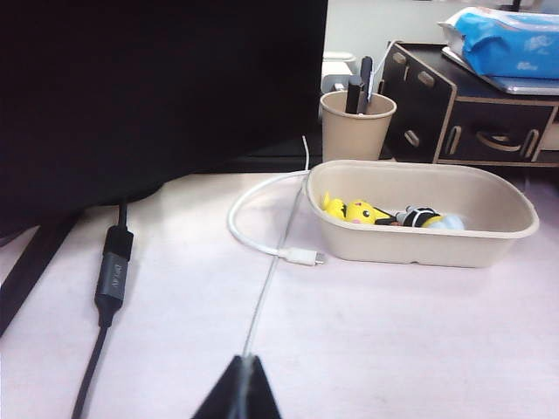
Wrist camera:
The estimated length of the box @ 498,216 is 17 cm.
